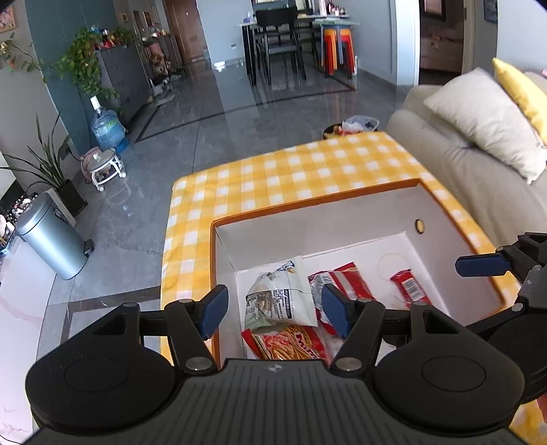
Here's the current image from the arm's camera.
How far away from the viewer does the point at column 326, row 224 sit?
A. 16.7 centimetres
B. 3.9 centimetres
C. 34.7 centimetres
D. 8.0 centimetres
C.
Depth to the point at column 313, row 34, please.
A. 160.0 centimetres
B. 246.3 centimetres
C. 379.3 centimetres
B.
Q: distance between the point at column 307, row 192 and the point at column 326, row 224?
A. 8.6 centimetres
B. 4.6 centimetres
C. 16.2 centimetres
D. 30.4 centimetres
C.
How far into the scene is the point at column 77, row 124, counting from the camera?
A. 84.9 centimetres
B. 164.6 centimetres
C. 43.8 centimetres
B.
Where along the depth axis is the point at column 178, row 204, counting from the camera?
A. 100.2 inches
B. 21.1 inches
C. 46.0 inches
B.
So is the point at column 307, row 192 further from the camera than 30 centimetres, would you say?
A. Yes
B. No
A.
